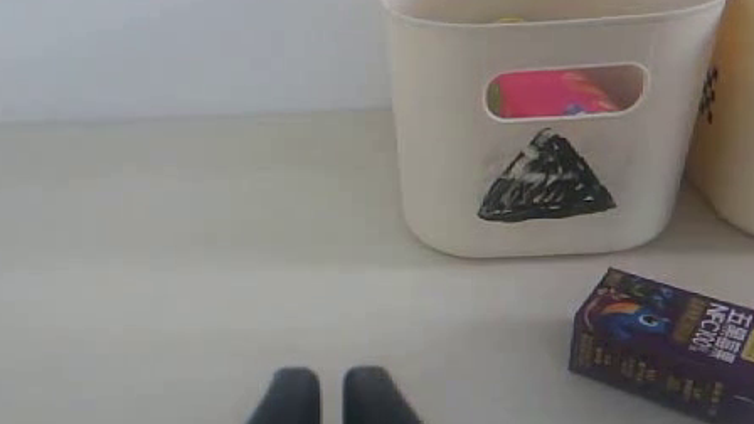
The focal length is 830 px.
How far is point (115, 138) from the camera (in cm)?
68.8
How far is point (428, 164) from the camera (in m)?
0.463
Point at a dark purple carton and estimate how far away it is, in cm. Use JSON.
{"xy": [711, 357], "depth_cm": 35.7}
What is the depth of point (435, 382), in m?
0.404
